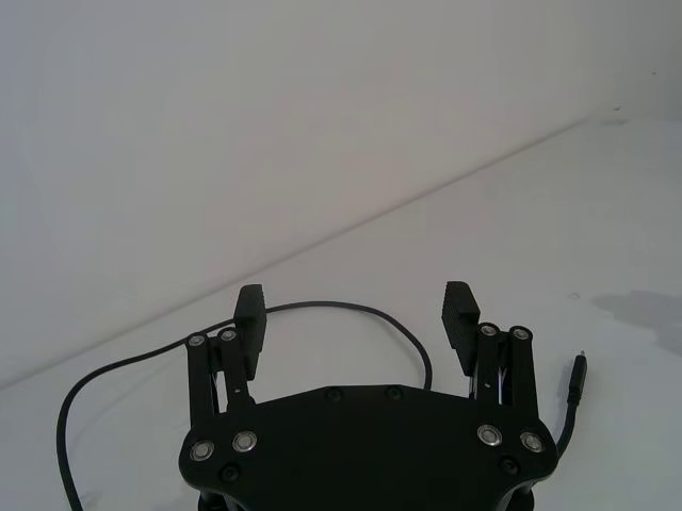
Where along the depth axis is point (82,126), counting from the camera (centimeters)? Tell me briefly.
The distance from the camera to point (82,126) is 33.7cm.

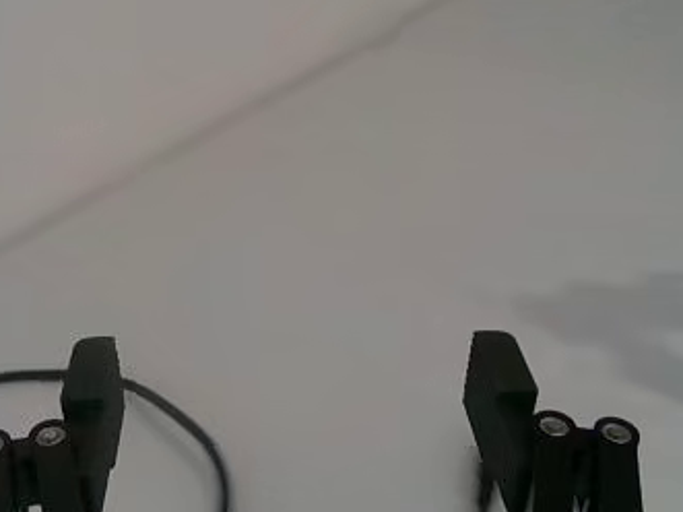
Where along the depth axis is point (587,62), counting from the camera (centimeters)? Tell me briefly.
The distance from the camera to point (587,62) is 56.9cm.

